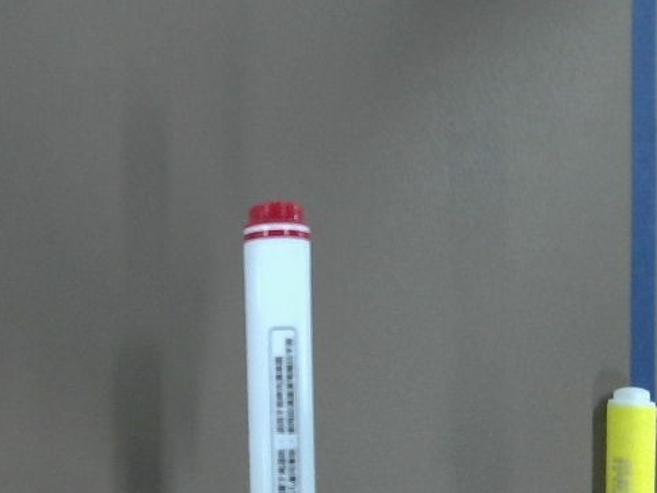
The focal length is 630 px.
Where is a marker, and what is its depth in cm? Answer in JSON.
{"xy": [277, 230], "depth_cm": 13.3}
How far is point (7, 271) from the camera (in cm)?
22.2
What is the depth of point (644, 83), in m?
0.24
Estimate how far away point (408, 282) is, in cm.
23.1
